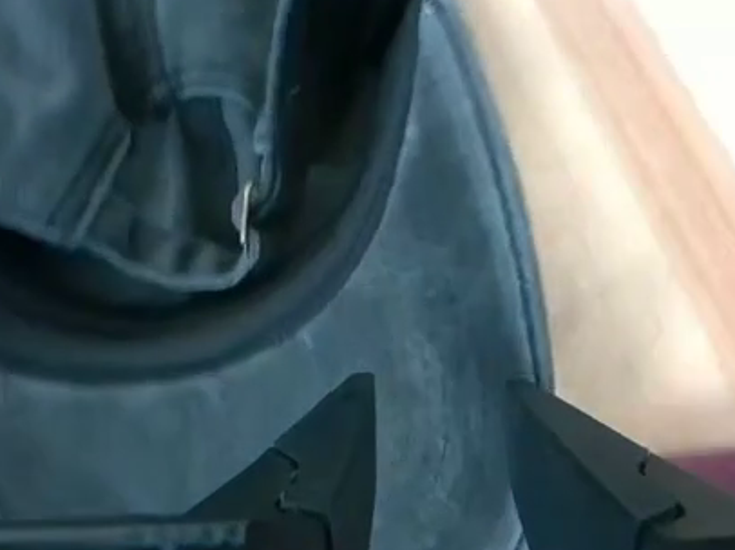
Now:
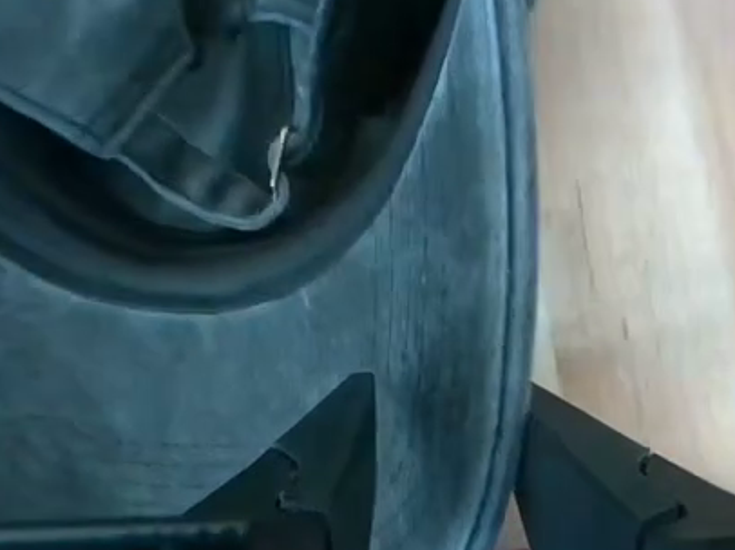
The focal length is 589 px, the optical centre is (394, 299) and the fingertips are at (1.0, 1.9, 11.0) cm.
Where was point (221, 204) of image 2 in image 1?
[192, 269]
